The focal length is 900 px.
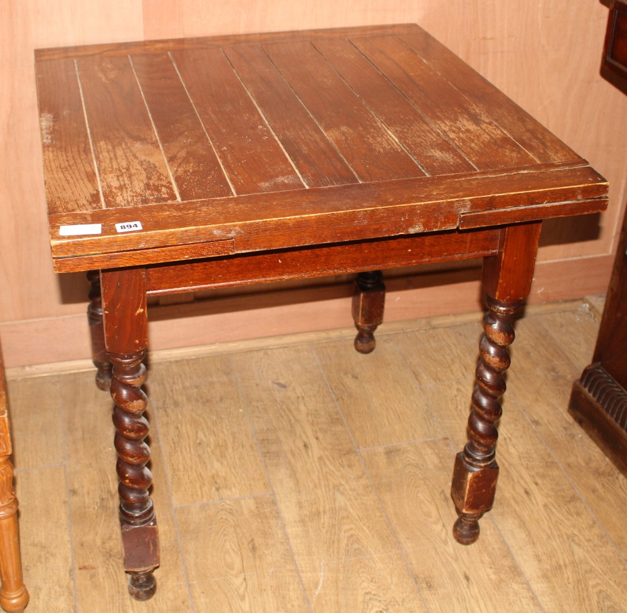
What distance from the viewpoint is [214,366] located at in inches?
93.7

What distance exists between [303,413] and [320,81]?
0.83 metres

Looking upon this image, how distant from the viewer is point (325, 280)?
95.0 inches

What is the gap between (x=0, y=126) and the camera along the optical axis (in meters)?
1.99

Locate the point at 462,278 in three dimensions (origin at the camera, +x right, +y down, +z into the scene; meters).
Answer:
(0.42, -0.08, 2.53)

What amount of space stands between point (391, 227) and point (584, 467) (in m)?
1.00

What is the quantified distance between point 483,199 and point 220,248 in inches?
16.5

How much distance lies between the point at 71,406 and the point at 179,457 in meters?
0.34

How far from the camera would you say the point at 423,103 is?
171 centimetres

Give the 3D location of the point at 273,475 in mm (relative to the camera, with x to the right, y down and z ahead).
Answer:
(-92, 384, 2049)

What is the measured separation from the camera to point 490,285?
1599mm

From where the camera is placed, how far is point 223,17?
6.60ft

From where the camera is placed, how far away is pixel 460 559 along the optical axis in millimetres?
1854

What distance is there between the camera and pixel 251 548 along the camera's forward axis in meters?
1.87

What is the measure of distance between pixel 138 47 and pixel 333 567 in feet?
3.79

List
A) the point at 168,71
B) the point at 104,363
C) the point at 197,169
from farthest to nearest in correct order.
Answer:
the point at 104,363 > the point at 168,71 > the point at 197,169

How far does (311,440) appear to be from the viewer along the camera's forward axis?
2.15 m

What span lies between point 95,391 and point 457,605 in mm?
1052

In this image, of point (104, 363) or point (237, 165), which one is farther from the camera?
point (104, 363)

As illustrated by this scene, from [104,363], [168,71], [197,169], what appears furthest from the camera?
[104,363]

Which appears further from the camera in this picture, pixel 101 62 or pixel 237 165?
pixel 101 62

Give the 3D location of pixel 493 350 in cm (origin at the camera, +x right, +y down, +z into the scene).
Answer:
(33, 8, 165)
